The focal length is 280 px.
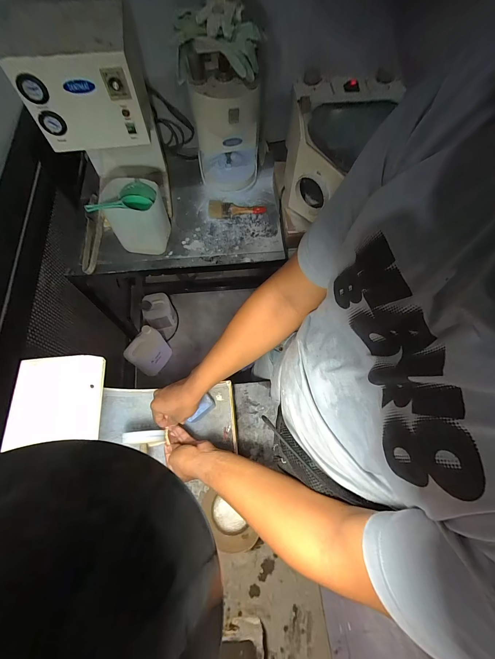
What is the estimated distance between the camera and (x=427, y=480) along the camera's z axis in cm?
21.3

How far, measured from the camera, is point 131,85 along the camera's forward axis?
2.003 feet

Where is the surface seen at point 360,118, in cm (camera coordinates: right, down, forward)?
(28.9, -54.1, 70.6)

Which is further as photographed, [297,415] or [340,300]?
[297,415]

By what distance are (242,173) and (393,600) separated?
45.15 inches

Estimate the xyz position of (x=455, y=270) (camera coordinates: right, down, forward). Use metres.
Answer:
(0.146, -0.041, 0.193)

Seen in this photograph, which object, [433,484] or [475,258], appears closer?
[475,258]

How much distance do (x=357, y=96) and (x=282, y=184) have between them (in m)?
0.286

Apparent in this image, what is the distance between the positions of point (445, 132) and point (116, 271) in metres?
0.849

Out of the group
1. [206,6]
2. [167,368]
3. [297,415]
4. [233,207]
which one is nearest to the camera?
[297,415]

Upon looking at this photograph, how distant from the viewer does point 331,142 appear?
0.739 metres

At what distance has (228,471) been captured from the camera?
0.447 metres

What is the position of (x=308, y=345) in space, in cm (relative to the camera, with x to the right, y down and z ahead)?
(8.6, 2.2, 38.7)

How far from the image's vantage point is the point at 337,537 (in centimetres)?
31.3

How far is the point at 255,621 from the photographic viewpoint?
0.528 meters

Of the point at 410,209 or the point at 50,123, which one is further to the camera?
the point at 50,123

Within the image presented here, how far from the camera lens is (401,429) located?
9.22 inches

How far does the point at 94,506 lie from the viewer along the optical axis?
11.4 cm

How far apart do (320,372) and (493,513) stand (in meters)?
0.201

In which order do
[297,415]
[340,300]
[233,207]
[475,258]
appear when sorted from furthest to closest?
[233,207] > [297,415] > [340,300] > [475,258]

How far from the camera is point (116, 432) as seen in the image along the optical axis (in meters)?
0.632

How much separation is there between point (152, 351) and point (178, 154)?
829 mm

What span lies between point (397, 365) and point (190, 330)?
1.353m
